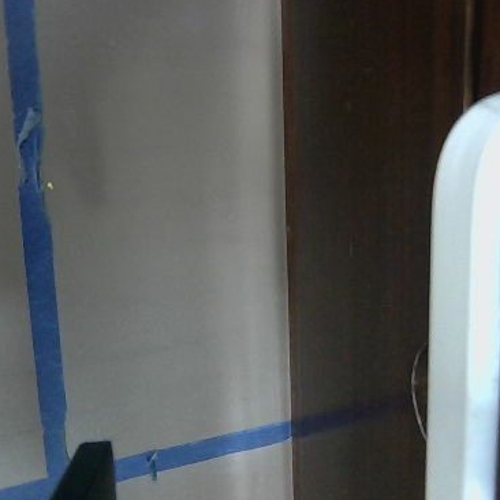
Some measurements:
<question>how to center the jaws on the pale handle at (466, 305)? left or right, up or down, how much
Measure in millimeters.</question>
<answer>Right by 27 mm; up by 47 mm</answer>
<question>So how far away from us is the pale handle at (466, 305) in this picture in millimeters?</question>
<answer>116 mm</answer>
